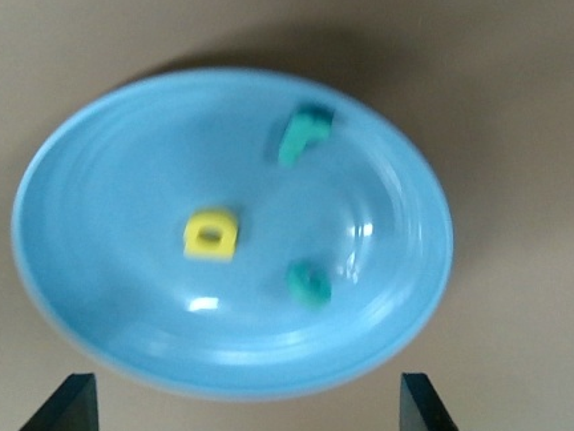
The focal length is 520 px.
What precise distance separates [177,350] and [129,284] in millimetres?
52

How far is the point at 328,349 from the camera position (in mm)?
289

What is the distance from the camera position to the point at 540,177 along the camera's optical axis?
0.787 feet

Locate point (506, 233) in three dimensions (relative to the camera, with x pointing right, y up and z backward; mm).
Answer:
(111, -9, -261)

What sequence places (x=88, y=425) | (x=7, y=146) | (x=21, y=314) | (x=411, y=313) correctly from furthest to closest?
(x=21, y=314)
(x=411, y=313)
(x=7, y=146)
(x=88, y=425)

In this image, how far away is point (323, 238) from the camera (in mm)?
251

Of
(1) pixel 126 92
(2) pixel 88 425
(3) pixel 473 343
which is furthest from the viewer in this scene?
(3) pixel 473 343

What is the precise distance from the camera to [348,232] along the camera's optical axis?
0.249 m

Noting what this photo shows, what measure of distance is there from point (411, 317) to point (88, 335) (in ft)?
0.545

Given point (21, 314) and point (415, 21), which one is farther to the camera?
point (21, 314)

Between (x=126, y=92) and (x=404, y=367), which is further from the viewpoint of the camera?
(x=404, y=367)

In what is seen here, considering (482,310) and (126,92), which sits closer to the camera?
(126,92)

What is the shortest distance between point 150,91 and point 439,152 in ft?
0.418

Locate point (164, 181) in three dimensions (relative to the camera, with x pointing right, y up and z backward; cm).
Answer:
(-5.5, 1.5, -23.0)

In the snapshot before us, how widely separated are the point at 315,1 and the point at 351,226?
0.344 ft

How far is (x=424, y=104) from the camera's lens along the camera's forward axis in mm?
216

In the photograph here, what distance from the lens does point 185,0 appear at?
0.188 m

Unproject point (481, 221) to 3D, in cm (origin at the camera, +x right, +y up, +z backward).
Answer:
(9.6, -0.3, -25.5)

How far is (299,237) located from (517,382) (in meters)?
0.193

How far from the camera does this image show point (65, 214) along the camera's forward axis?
0.765ft

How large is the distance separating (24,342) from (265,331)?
0.145 meters

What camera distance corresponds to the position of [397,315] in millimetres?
267

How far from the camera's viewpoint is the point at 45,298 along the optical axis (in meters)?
0.249
